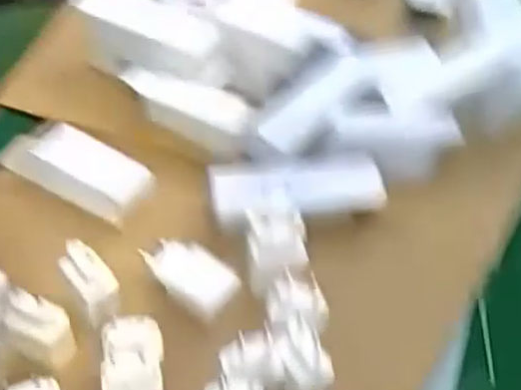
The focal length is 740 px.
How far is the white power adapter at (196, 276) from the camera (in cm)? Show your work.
Edge pixels: (141, 250), (217, 315)
Actual size: about 7.8 cm
Size in the image = sqrt((217 - 141)^2 + (315 - 250)^2) = 100 px
Distance = focal length * actual size / size in the image = 740 * 7.8 / 100 = 57.7 cm
